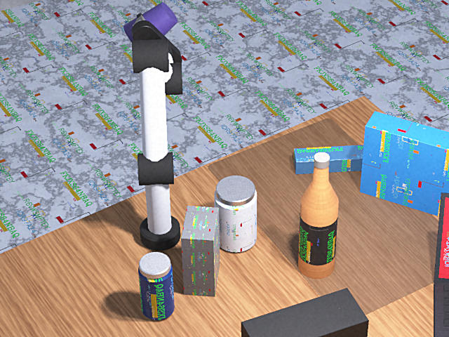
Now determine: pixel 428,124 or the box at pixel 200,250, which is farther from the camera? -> pixel 428,124
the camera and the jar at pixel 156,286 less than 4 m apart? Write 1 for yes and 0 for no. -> 1
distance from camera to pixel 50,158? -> approximately 4.20 m
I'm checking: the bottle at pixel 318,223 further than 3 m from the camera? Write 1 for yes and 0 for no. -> 0
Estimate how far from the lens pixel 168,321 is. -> approximately 2.45 m
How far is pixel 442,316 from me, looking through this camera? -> approximately 2.44 m
